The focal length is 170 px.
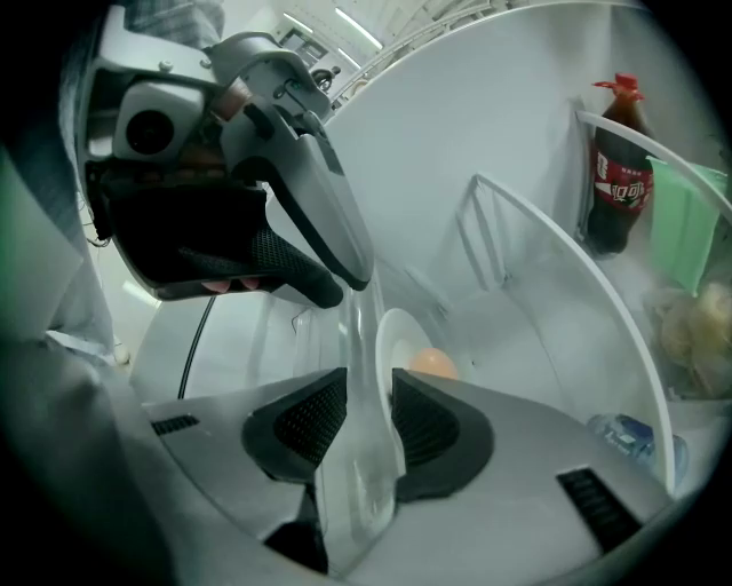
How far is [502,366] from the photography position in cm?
26.7

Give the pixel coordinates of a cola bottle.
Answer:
(618, 184)

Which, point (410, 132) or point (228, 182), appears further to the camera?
point (410, 132)

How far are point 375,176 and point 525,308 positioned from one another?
1.199 feet

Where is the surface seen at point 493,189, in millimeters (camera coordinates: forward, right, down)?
(141, 132, -105)

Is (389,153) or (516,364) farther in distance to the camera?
(516,364)

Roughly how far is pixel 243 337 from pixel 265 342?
1.22 inches

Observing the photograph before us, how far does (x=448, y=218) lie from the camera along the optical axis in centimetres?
20.9

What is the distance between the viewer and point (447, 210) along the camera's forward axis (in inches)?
7.87

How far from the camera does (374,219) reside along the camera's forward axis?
20.6cm

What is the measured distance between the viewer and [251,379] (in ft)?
0.551

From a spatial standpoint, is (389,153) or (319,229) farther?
(389,153)

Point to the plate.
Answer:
(389,338)

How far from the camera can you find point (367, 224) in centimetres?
21.0

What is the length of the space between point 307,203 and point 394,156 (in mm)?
127

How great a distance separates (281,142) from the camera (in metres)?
0.070

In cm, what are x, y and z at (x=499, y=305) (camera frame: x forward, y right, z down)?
(31.8, 28.5, 3.2)

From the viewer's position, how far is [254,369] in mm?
177
